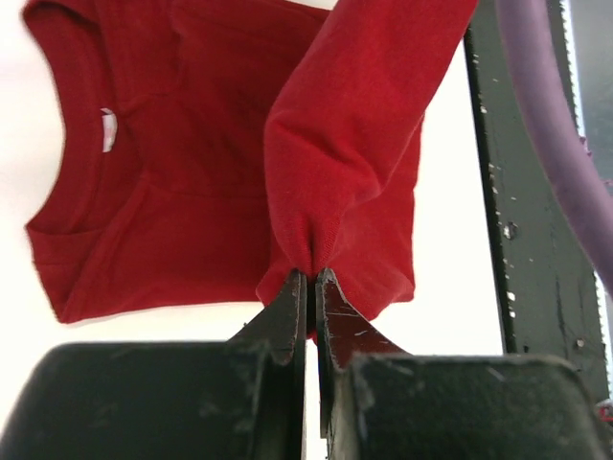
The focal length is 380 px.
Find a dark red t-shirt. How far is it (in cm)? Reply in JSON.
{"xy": [226, 122], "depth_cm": 28.2}
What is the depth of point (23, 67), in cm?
24.5
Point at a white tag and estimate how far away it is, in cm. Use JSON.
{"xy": [109, 120], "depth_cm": 25.9}
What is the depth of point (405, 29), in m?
0.145
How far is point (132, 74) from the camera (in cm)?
26.2
